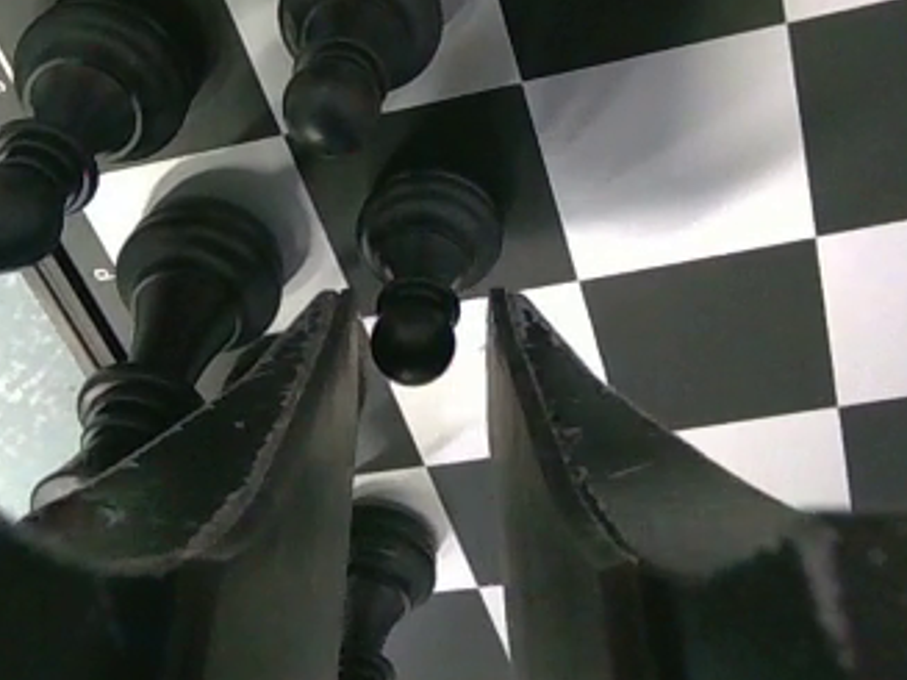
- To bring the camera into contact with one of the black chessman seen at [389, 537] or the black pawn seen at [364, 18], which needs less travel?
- the black pawn
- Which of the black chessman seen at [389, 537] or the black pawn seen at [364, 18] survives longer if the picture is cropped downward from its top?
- the black chessman
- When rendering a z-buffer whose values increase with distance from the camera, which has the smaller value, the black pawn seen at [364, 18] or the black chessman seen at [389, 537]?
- the black pawn
